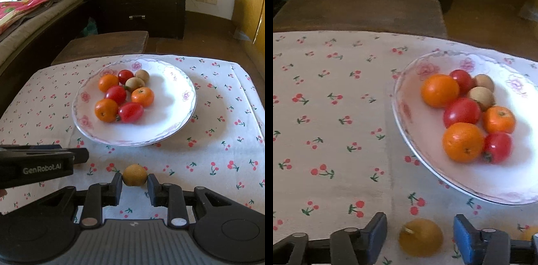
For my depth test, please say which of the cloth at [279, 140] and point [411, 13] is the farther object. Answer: point [411, 13]
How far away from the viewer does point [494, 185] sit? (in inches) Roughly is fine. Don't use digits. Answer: eight inches
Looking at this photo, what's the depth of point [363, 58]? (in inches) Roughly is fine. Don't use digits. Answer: eleven inches
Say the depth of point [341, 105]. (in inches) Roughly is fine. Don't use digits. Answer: nine inches
